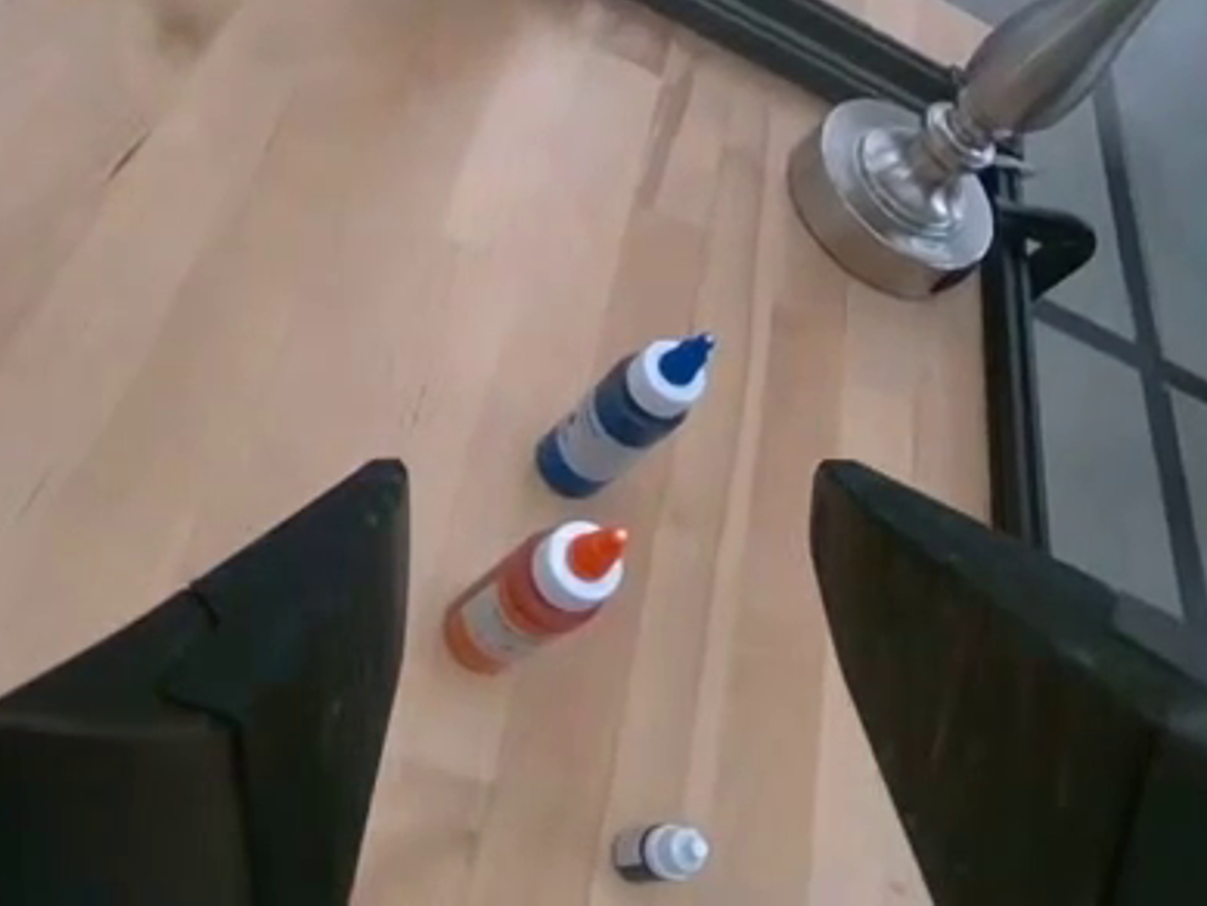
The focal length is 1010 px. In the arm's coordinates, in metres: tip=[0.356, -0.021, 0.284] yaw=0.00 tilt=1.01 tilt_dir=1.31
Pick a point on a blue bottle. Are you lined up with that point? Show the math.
Blue bottle: pixel (646, 392)
Where the gripper would land if lowered vertically: (189, 858)
Error right in the image ≈ 0.131 m
Error up in the image ≈ 0.156 m
Image right, in the arm's axes = (cos(yaw), sin(yaw)) = (cos(0.00), sin(0.00)) = (1.000, 0.000)
Image up, in the arm's axes = (-sin(yaw), cos(yaw)) = (0.000, 1.000)
Move = error right * image right + error up * image up = 0.131 * (1.000, 0.000) + 0.156 * (0.000, 1.000) = (0.131, 0.156) m
Goal = tip + move = (0.356, -0.021) + (0.131, 0.156) = (0.487, 0.135) m
Distance to move = sqrt(0.131^2 + 0.156^2) = 0.204 m
Lined up (within 0.02 m)? 0.204 >= 0.02, so no
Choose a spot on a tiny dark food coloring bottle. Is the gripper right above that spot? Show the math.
Tiny dark food coloring bottle: pixel (662, 854)
Where the gripper would land if lowered vertically: (189, 858)
Error right in the image ≈ 0.159 m
Error up in the image ≈ 0.005 m
Image right, in the arm's axes = (cos(yaw), sin(yaw)) = (cos(0.00), sin(0.00)) = (1.000, 0.000)
Image up, in the arm's axes = (-sin(yaw), cos(yaw)) = (0.000, 1.000)
Move = error right * image right + error up * image up = 0.159 * (1.000, 0.000) + 0.005 * (0.000, 1.000) = (0.159, 0.005) m
Goal = tip + move = (0.356, -0.021) + (0.159, 0.005) = (0.515, -0.016) m
Distance to move = sqrt(0.159^2 + 0.005^2) = 0.159 m
Lined up (within 0.02 m)? 0.159 >= 0.02, so no
